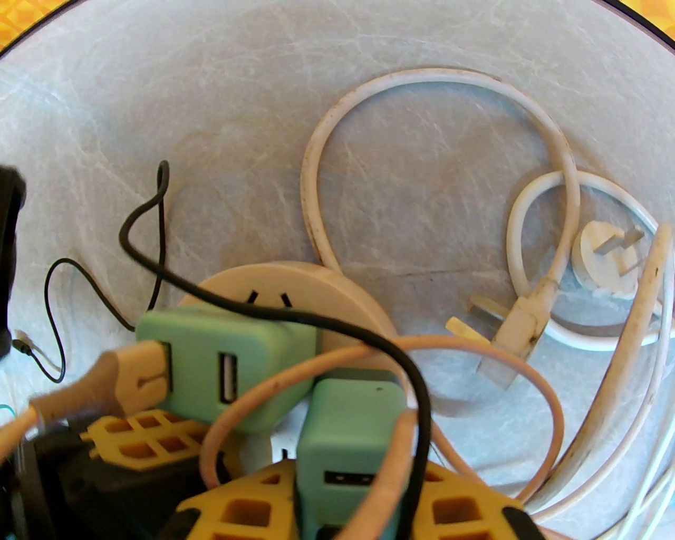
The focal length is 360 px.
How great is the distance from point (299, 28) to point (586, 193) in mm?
174

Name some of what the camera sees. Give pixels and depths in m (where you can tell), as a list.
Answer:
- green plug (350, 423): 0.074 m
- thin black wire (318, 321)
- pale pink cord (472, 344)
- loose white flat plug (507, 332): 0.117 m
- round white plug (606, 258): 0.115 m
- beige USB cable (106, 384)

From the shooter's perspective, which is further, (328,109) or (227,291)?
(328,109)

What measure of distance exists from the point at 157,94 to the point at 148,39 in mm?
58

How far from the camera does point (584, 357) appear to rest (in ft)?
0.47

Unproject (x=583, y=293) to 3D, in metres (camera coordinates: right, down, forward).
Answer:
(0.118, 0.002, 0.143)

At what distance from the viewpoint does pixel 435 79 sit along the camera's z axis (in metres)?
0.14

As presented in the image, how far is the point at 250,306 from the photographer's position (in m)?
0.09

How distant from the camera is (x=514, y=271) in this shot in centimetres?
14.2

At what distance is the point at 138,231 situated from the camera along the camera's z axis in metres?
0.16

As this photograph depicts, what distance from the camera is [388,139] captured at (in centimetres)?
14.8

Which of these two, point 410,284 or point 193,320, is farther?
point 410,284

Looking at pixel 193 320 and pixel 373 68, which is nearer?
pixel 193 320

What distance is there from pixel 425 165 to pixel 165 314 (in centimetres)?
12.2

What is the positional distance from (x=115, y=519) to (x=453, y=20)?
25.3cm

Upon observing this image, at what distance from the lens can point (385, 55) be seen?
14.7 cm

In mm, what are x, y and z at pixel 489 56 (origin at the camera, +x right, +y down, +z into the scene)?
(78, -123, 142)

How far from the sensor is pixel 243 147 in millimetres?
153
